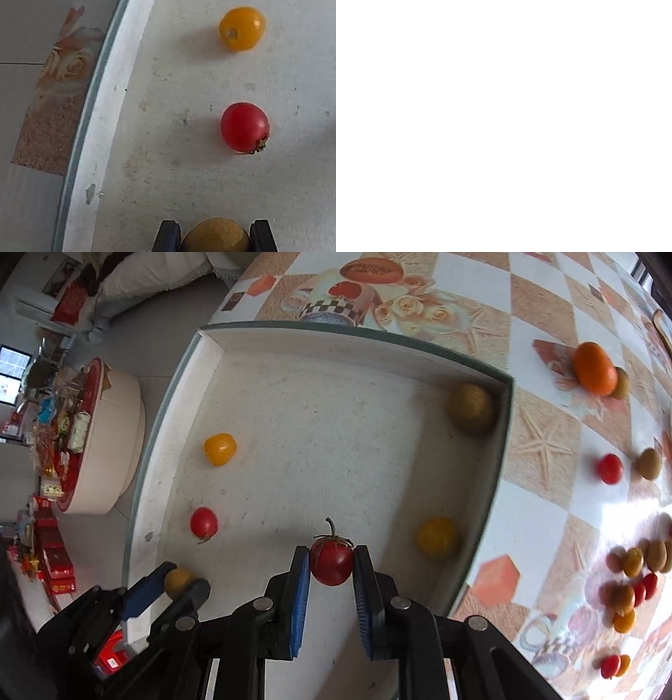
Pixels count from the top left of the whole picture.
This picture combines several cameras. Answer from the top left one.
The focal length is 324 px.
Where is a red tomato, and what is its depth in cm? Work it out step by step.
Pixel: (243, 126)
Edges: (244, 102), (244, 154)
Apparent size = 154 − 102 = 52 px
Real size ≈ 2.1 cm
Depth = focal length × real size ÷ apparent size = 324 × 2.1 ÷ 52 = 13.1 cm
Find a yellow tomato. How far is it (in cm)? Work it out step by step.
Pixel: (241, 28)
Edges: (217, 29), (265, 29)
Apparent size = 265 − 217 = 48 px
Real size ≈ 2.2 cm
Depth = focal length × real size ÷ apparent size = 324 × 2.2 ÷ 48 = 14.9 cm
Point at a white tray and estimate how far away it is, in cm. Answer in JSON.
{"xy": [128, 40], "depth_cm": 14.0}
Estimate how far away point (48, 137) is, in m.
0.15
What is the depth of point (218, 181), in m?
0.14
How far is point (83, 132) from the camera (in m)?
0.11
